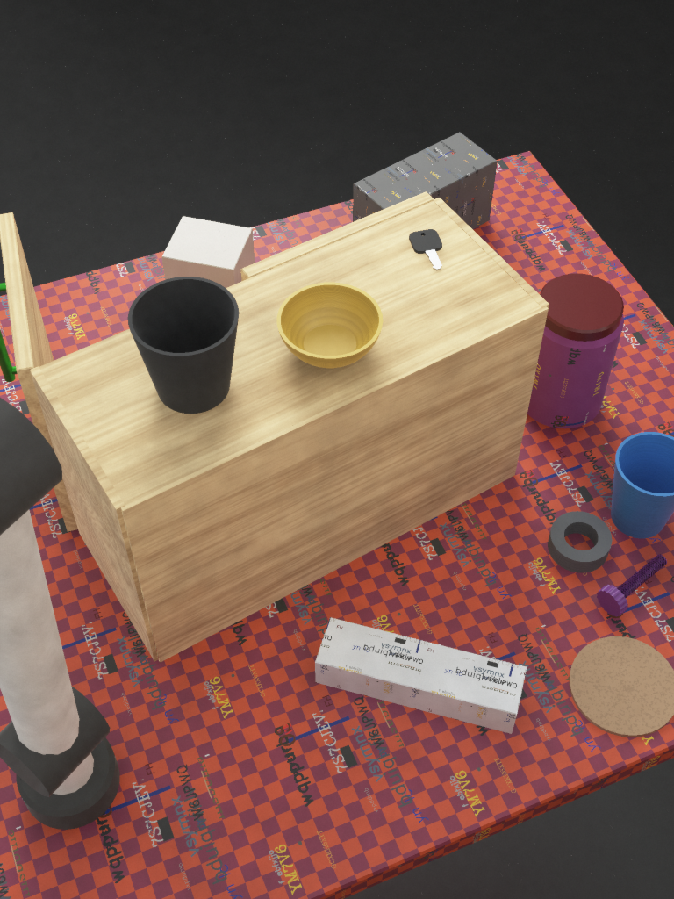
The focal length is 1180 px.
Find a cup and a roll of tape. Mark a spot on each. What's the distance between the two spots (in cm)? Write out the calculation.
Cup: pixel (649, 474), depth ~ 113.9 cm
Roll of tape: pixel (576, 556), depth ~ 109.9 cm
Offset across the image ~ 10.9 cm
Depth offset = 113.9 - 109.9 = 4.0 cm
Straight-line distance = sqrt(offset across the image**2 + depth offset**2) = sqrt(10.9**2 + 4.0**2) = 11.6 cm
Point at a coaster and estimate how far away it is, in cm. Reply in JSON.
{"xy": [623, 686], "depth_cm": 103.3}
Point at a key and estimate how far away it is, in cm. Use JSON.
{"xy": [427, 245], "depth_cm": 103.9}
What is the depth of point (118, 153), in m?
2.940
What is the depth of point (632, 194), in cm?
284.6
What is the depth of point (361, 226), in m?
1.059
